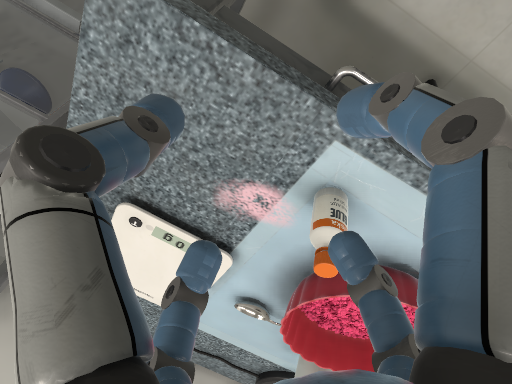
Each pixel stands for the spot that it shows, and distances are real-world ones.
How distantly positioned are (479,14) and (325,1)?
386 millimetres

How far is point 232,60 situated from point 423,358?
0.286 meters

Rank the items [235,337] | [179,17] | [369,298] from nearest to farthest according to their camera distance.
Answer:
[369,298]
[179,17]
[235,337]

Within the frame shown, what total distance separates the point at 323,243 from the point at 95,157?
0.891 ft

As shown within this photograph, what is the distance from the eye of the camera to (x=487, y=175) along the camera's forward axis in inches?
2.07

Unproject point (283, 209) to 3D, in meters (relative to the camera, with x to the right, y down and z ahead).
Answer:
(0.032, 0.020, 0.399)

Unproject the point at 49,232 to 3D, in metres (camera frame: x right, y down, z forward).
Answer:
(-0.031, 0.006, 0.051)

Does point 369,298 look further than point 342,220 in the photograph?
No

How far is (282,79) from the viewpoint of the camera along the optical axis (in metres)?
0.296

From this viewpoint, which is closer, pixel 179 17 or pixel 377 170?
pixel 179 17

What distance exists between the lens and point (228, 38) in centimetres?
28.9

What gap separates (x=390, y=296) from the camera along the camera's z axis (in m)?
0.122

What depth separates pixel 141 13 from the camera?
28.4 cm

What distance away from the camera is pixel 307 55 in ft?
3.322

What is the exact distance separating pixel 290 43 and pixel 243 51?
31.00 inches

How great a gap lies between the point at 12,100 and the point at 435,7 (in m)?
0.954

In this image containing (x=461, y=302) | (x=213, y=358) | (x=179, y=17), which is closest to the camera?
(x=461, y=302)

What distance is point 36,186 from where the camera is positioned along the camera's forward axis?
55 mm

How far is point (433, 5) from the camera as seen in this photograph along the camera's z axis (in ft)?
2.841

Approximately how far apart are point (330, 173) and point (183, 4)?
206 mm

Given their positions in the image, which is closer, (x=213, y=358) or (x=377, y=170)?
(x=377, y=170)

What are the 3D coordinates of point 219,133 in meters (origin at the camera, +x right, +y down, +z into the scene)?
(-0.037, -0.060, 0.347)

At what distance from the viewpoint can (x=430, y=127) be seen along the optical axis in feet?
0.221
